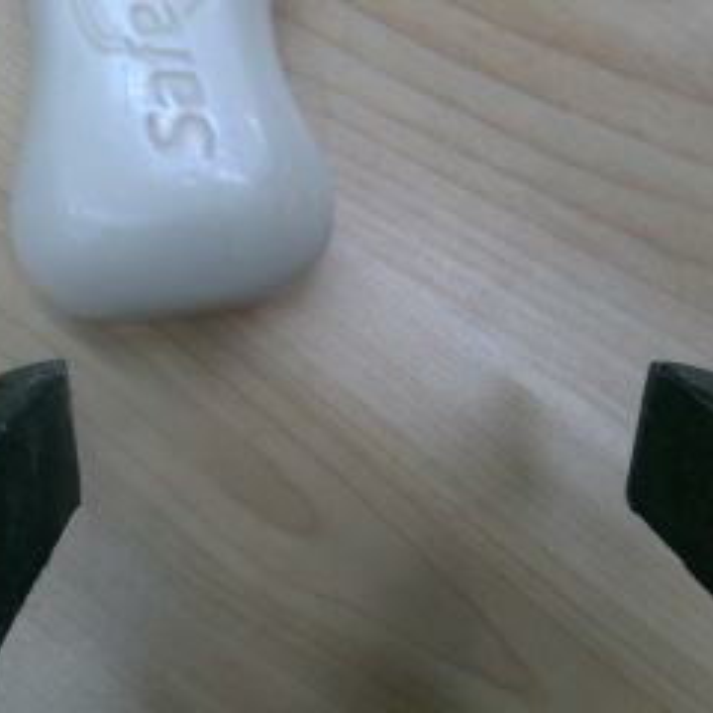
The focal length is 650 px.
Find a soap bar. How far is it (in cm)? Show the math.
Location: (170, 164)
Endpoints: (22, 158), (322, 158)
Apparent size = 322 - 22 = 300 px
True size ≈ 4.5 cm
Distance from the camera = focal length · true size / apparent size = 650 · 4.5 / 300 = 9.8 cm
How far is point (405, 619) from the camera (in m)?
0.116
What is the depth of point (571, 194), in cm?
12.2
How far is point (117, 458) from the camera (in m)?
0.118
